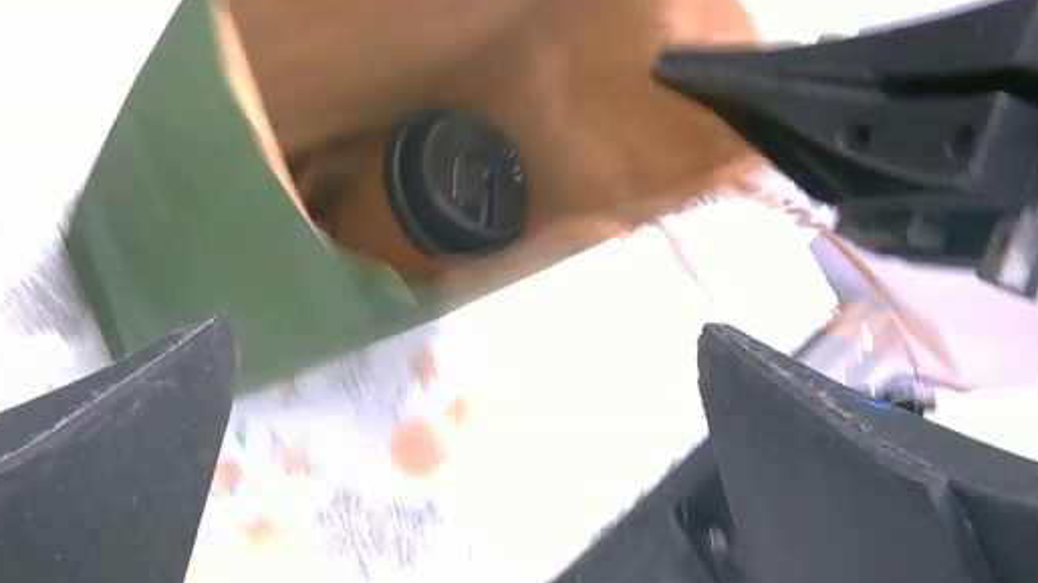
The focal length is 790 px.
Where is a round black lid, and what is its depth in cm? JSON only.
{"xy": [454, 172], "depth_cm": 38.9}
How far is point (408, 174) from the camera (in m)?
0.38
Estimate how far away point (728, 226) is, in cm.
72.7
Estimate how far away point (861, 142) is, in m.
0.22
